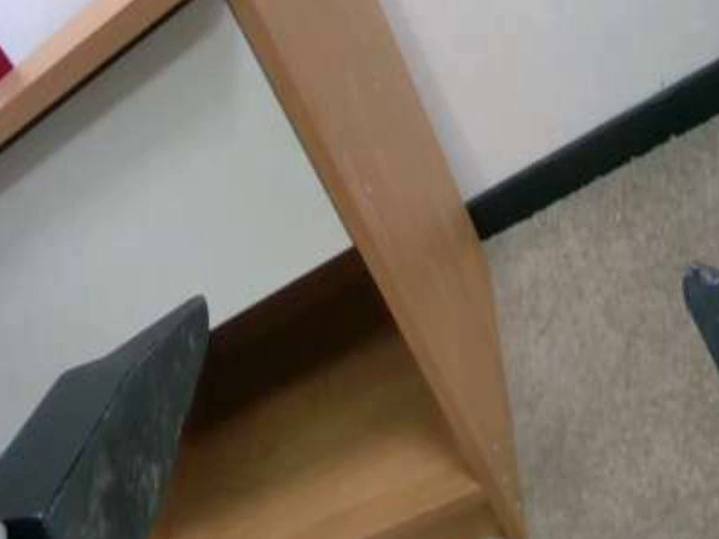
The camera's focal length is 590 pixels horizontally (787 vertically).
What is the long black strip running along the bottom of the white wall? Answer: A baseboard.
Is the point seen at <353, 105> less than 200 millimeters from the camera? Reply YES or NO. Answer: NO
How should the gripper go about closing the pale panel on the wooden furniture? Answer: Push its front gently and evenly.
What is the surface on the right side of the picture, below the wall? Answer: It is a speckled, beige-grey floor that looks like carpet.
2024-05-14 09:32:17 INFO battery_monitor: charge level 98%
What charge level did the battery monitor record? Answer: The battery monitor recorded a charge level of 98%.
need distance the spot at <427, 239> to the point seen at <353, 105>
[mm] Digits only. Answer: 126
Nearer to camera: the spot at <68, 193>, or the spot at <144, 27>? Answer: spot at <144, 27>
